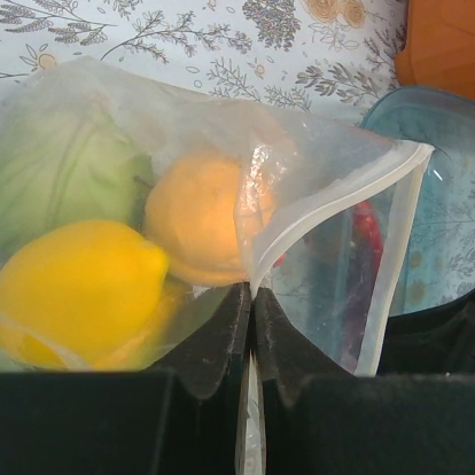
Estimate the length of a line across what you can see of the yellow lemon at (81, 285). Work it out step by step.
Real span ≈ 8.0 cm
Edges: (26, 362), (125, 225)
Apparent span = √((125 − 26)² + (362 − 225)²) = 169 px
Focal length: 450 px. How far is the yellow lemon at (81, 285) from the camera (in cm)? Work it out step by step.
Distance from the camera = focal length × real span / apparent span = 450 × 8.0 / 169 = 21.3 cm
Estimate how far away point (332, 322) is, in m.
0.429
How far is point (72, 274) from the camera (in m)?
0.211
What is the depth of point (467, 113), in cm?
42.2
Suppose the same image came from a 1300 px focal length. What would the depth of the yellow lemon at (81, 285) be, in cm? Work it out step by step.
Distance from the camera = focal length × real span / apparent span = 1300 × 8.0 / 169 = 61.5 cm
